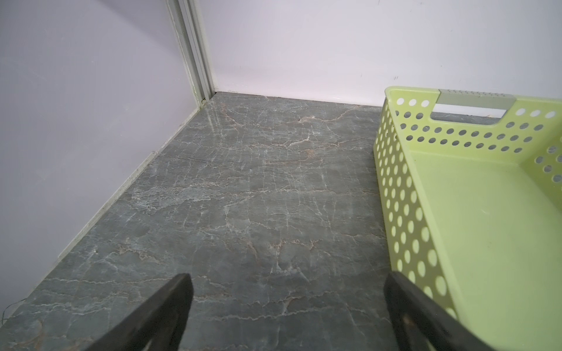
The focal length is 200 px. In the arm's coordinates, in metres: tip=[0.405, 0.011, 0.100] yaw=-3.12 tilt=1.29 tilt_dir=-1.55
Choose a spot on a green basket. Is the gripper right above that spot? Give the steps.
Green basket: pixel (471, 180)
Going straight down, the gripper lands at: (282, 331)
Error right in the image ≈ 0.238 m
Error up in the image ≈ 0.141 m
Image right, in the arm's axes = (cos(yaw), sin(yaw)) = (cos(-3.12), sin(-3.12)) = (-1.000, -0.022)
Image up, in the arm's axes = (-sin(yaw), cos(yaw)) = (0.022, -1.000)
Move = error right × image right + error up × image up = 0.238 × (-1.000, -0.022) + 0.141 × (0.022, -1.000) = (-0.235, -0.146) m
Target = tip + move = (0.405, 0.011) + (-0.235, -0.146) = (0.170, -0.135) m
Distance to move = √((-0.235)² + (-0.146)²) = 0.277 m
Lined up (within 0.02 m)? 0.277 ≥ 0.02, so no
